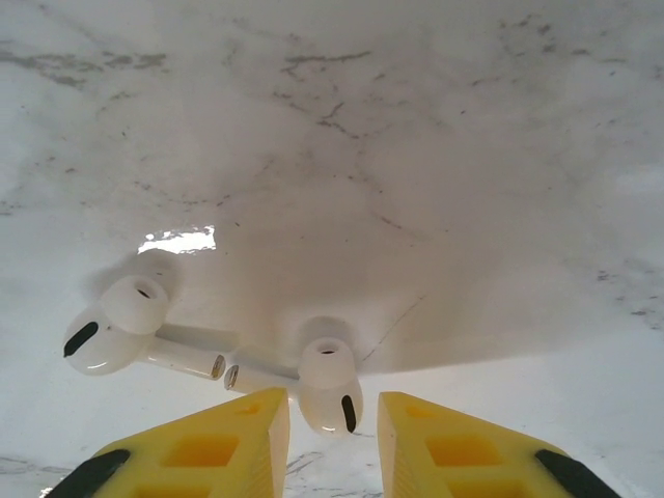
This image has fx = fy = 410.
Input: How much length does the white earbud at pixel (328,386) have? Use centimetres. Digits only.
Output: 2.1
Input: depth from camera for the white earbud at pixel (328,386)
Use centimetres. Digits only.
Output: 8.8
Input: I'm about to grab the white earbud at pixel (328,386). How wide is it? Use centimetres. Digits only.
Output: 1.4
